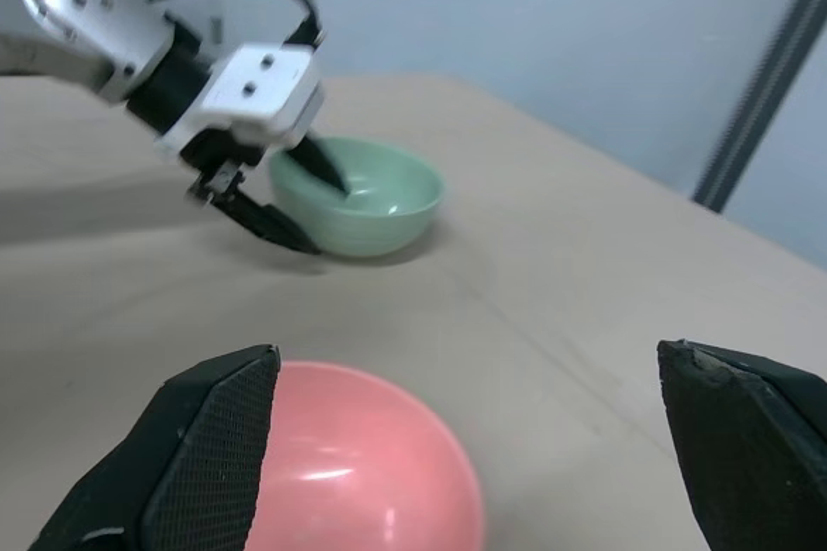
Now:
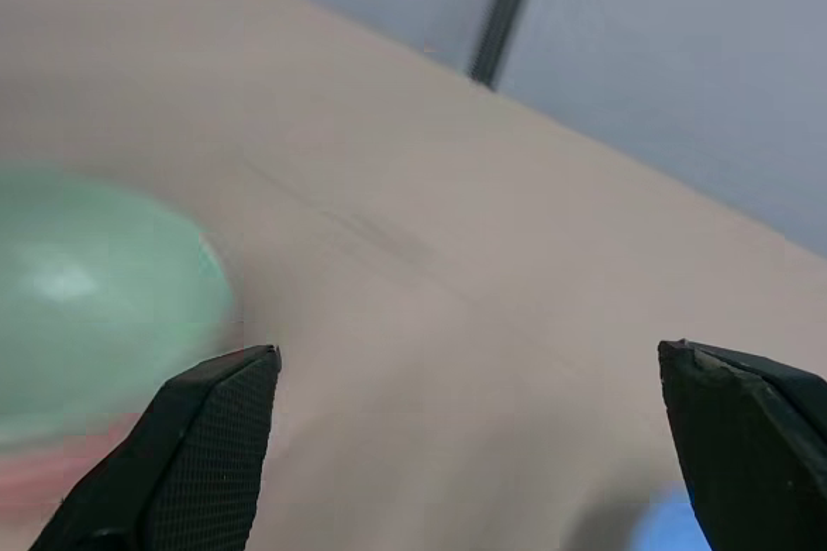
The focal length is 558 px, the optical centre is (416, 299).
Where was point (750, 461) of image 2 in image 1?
on the gripper
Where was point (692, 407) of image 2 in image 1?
on the gripper
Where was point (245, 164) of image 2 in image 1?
[469, 285]
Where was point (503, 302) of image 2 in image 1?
hidden
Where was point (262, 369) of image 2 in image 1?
on the gripper
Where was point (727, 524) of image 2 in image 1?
on the gripper
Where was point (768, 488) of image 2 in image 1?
on the gripper
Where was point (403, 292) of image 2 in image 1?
[625, 452]
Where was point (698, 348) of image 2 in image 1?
on the gripper
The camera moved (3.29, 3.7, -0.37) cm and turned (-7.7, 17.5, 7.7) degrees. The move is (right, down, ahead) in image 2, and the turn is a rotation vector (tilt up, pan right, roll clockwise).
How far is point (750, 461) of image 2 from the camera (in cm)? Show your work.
In image 1: it moves with the camera, so can't triangulate
Estimated depth ≈ 7.1 cm
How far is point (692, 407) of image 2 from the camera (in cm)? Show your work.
In image 1: it moves with the camera, so can't triangulate
Estimated depth ≈ 8.8 cm
